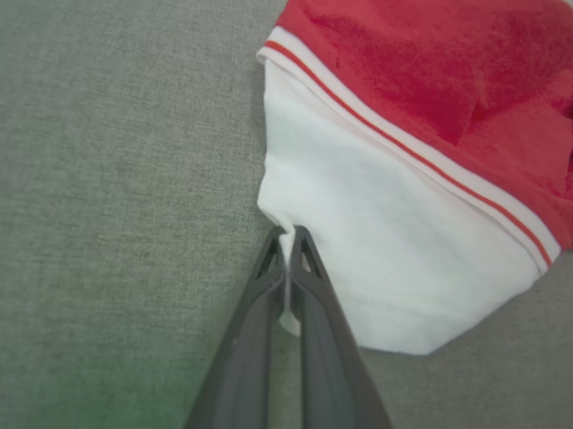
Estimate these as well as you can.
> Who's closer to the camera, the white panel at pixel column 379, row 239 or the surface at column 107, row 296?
That's the surface at column 107, row 296.
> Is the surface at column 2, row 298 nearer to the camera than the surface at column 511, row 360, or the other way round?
The surface at column 2, row 298, it seems.
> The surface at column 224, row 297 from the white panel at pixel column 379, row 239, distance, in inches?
2.3 inches
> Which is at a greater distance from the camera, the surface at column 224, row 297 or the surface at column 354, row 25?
The surface at column 354, row 25 is the more distant one.
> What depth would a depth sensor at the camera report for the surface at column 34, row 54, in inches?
Maybe 4.0 inches.
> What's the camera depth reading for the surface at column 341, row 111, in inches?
Roughly 4.8 inches.
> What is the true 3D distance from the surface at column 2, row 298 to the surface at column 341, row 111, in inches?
Around 5.1 inches, point to point.
